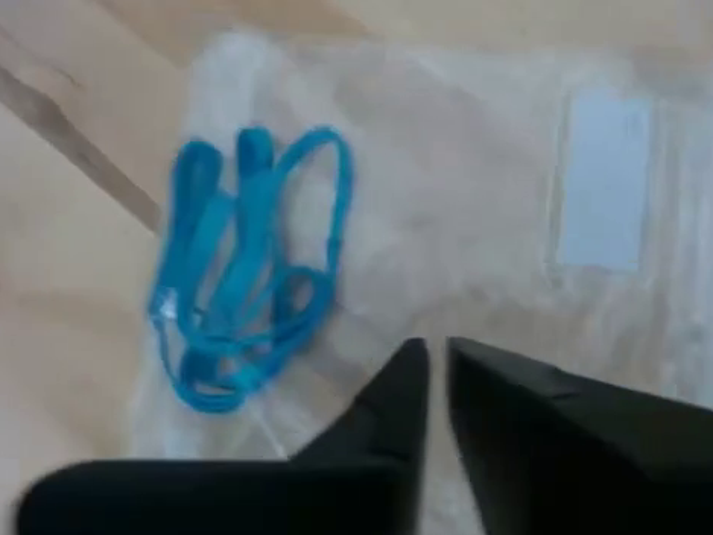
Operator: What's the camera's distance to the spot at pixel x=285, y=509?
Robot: The spot at pixel x=285, y=509 appears at a camera distance of 36 millimetres.
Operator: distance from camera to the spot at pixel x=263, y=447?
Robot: Measured from the camera, the spot at pixel x=263, y=447 is 147 millimetres away.
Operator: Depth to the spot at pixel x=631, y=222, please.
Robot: The spot at pixel x=631, y=222 appears at a camera distance of 130 millimetres.
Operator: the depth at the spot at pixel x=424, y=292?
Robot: The depth of the spot at pixel x=424, y=292 is 141 millimetres.
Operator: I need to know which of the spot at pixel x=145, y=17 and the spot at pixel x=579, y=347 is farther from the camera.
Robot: Looking at the spot at pixel x=145, y=17 and the spot at pixel x=579, y=347, the one further back is the spot at pixel x=145, y=17.
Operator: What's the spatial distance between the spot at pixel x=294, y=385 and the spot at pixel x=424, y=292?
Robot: The estimated distance from the spot at pixel x=424, y=292 to the spot at pixel x=294, y=385 is 47 millimetres.
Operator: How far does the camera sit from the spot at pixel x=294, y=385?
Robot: Along the camera's viewing axis, the spot at pixel x=294, y=385 is 147 millimetres out.
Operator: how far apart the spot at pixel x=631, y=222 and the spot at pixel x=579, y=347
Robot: The distance separating the spot at pixel x=631, y=222 and the spot at pixel x=579, y=347 is roughly 37 millimetres.
